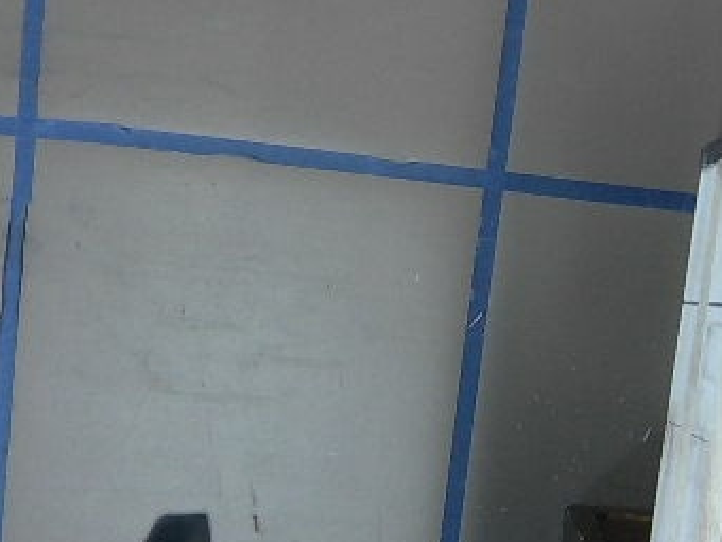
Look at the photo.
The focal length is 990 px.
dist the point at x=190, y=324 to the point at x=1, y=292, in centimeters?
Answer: Around 9.9 cm.
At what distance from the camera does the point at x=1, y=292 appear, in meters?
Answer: Around 0.528 m.
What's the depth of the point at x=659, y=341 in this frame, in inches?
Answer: Around 19.8 in.
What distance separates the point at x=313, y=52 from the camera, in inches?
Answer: Around 19.9 in.
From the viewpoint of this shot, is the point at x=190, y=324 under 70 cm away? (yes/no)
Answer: Yes.
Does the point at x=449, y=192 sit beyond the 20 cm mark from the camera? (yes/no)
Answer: Yes.
